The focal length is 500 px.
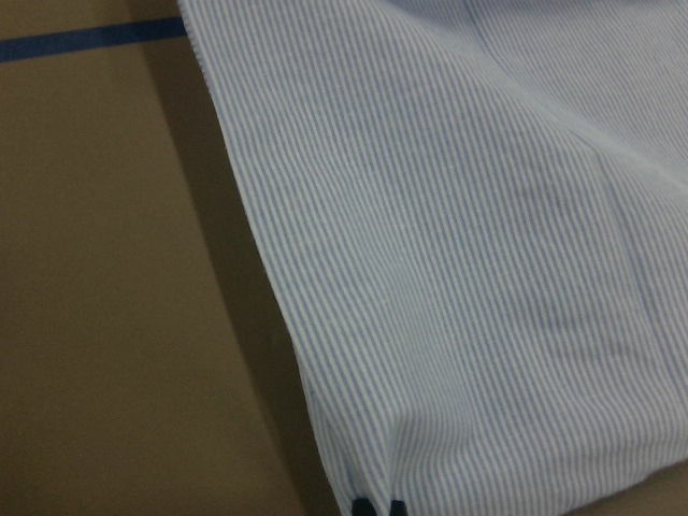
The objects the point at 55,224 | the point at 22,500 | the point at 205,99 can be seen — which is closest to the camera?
the point at 22,500

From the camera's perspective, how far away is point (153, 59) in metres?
0.20

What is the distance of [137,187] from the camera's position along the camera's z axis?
18.1cm

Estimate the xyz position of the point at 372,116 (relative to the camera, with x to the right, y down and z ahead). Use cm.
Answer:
(1.0, -5.2, 18.1)

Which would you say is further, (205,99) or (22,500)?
(205,99)

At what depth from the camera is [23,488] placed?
14.6 centimetres

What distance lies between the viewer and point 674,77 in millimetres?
236

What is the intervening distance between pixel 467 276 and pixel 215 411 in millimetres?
96

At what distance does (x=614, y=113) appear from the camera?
22.1 cm

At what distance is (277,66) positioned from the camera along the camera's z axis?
0.18m

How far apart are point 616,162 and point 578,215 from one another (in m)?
0.03

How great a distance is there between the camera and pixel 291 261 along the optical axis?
16.2cm

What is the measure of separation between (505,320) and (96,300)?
0.14 metres

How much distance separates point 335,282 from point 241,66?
90 mm

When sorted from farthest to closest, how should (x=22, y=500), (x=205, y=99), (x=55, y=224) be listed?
(x=205, y=99) > (x=55, y=224) > (x=22, y=500)

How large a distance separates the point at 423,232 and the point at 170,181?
94 millimetres

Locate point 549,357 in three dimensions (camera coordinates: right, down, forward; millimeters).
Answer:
(70, 33, 171)

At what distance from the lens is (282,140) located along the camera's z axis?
17.7 centimetres

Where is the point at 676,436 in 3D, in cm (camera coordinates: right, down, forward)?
(11.4, 6.1, 17.1)

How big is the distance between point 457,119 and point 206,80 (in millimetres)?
93

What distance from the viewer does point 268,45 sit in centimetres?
18.6

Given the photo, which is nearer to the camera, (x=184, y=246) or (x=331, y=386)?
(x=331, y=386)

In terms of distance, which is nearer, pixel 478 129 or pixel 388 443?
pixel 388 443
